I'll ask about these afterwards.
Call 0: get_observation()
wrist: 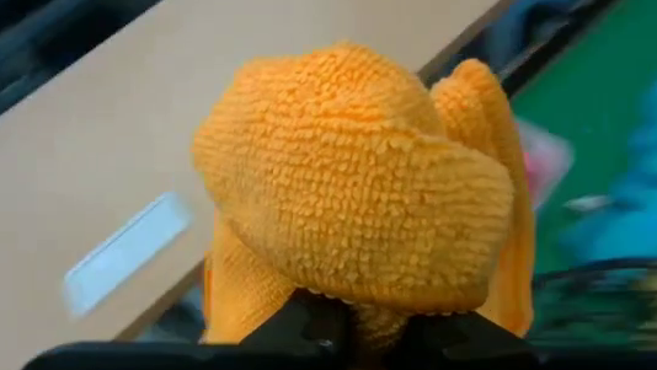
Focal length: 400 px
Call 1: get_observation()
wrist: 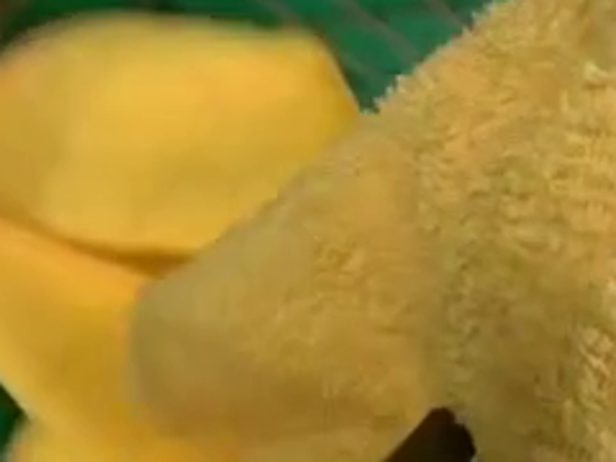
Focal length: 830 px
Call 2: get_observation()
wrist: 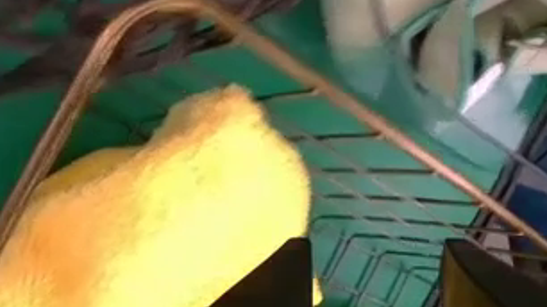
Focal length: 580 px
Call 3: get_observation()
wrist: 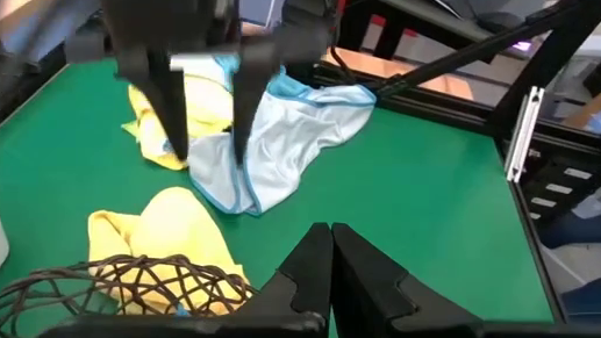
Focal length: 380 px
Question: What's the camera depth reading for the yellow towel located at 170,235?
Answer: The camera sees the yellow towel located at 170,235 at a depth of 14.8 inches.

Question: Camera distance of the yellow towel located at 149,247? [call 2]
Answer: Looking through the camera, the yellow towel located at 149,247 is about 7.4 inches away.

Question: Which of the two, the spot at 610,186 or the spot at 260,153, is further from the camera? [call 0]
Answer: Of the spot at 610,186 and the spot at 260,153, the more remote from the camera is the spot at 610,186.

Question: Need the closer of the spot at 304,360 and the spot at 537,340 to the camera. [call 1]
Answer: Looking at the spot at 304,360 and the spot at 537,340, what sits nearer the lens is the spot at 537,340.

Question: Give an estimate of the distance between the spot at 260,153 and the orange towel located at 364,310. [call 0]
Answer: A string stretched from the spot at 260,153 to the orange towel located at 364,310 would measure 1.5 inches.

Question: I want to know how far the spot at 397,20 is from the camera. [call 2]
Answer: Along the camera's viewing axis, the spot at 397,20 is 10.5 inches out.

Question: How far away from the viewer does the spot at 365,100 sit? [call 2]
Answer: Measured from the camera, the spot at 365,100 is 13.0 inches away.

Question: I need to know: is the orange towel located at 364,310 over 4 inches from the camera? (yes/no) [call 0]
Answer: No

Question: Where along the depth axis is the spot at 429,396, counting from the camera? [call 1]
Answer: The distance from the camera to the spot at 429,396 is 3.9 inches.

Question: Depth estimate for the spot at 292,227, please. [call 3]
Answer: The estimated depth of the spot at 292,227 from the camera is 17.8 inches.

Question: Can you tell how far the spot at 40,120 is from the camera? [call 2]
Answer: The range from the camera to the spot at 40,120 is 9.6 inches.

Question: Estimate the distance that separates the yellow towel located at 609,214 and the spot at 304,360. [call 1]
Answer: A straight line from the yellow towel located at 609,214 to the spot at 304,360 would be 1.9 inches long.

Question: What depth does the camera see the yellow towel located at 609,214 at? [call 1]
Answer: From where the picture was taken, the yellow towel located at 609,214 is about 3.3 inches away.

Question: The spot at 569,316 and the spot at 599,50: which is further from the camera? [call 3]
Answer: From the camera's viewpoint, the farther of the spot at 569,316 and the spot at 599,50 is the spot at 599,50.

